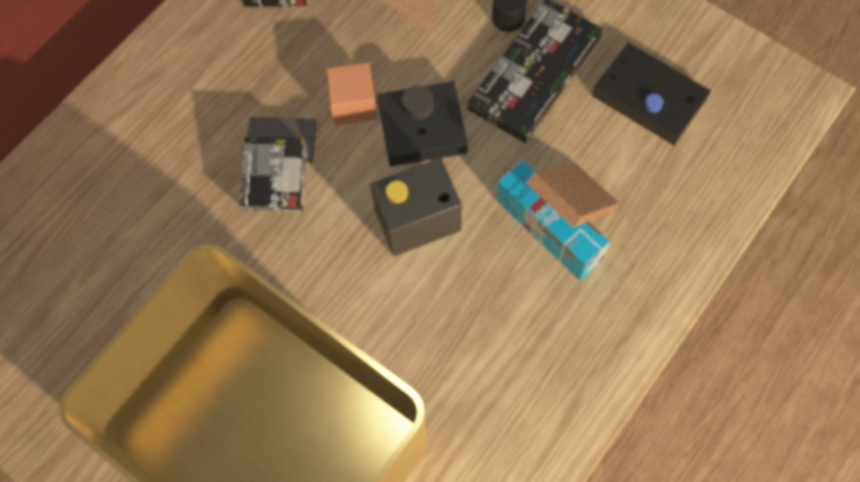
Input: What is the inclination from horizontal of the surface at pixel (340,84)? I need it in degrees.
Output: 0
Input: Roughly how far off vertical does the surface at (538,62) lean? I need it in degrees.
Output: 90
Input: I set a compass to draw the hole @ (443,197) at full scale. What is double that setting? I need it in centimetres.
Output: 1.2
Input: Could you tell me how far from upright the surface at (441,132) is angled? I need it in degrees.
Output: 90
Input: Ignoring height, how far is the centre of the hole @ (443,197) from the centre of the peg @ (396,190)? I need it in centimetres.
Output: 4.7
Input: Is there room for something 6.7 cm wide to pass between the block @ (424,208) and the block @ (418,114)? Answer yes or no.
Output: No.
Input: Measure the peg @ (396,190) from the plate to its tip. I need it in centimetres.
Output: 0.6
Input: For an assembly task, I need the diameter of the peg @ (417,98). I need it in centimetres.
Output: 3.3
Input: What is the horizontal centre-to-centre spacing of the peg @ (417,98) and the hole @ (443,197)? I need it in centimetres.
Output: 13.1
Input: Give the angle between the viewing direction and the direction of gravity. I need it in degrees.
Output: 20
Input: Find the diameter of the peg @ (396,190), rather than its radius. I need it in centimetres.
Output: 2.1
